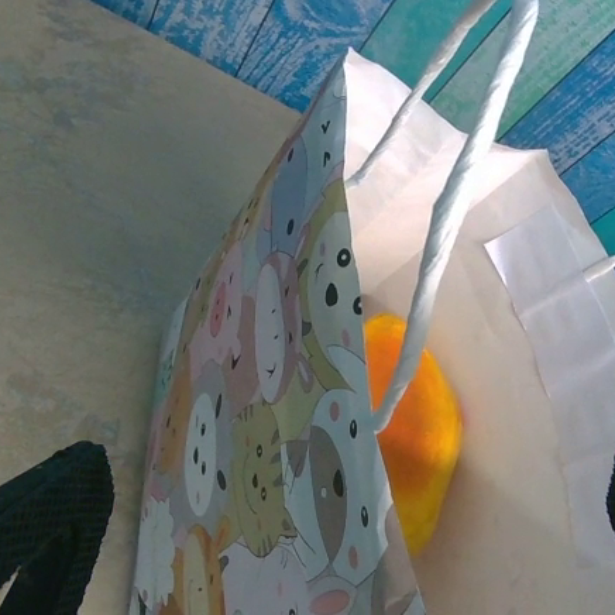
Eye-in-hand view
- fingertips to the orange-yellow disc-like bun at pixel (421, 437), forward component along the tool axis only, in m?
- approximately 0.135 m
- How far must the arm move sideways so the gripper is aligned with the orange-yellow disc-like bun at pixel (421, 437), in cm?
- right 3.0 cm
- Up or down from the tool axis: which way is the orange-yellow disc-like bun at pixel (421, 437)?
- down
